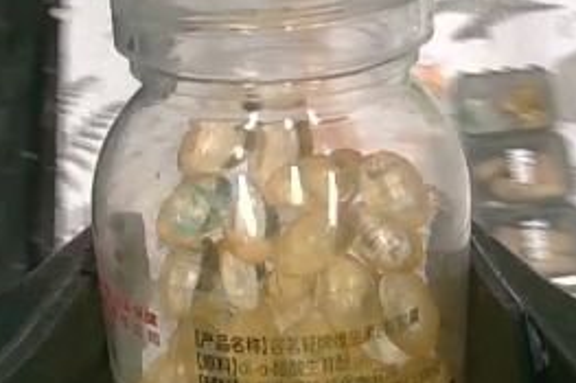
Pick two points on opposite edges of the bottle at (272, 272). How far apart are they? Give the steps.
True size ≈ 4.6 cm
Opposite edges: (99, 272), (465, 272)
Size in pixels = 465 - 99 = 366 px
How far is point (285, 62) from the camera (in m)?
0.092
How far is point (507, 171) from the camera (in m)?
0.325
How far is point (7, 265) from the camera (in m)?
0.346
